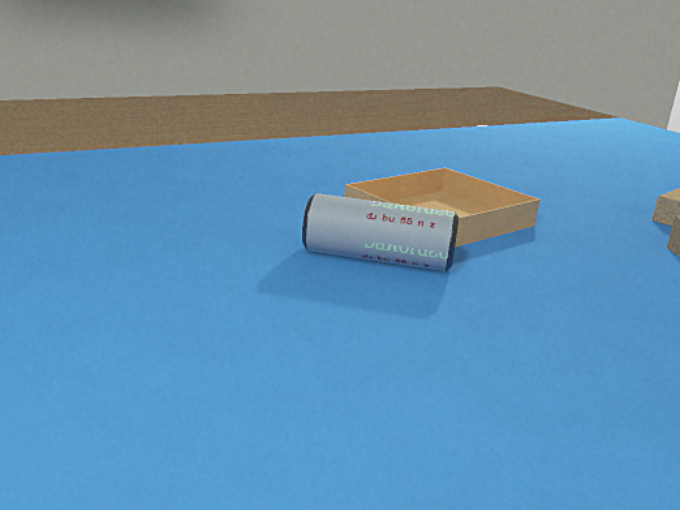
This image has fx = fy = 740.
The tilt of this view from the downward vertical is 68 degrees.
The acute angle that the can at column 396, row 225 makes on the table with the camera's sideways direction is 10 degrees.
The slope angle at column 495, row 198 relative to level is 90 degrees.
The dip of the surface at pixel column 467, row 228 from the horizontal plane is 90 degrees.
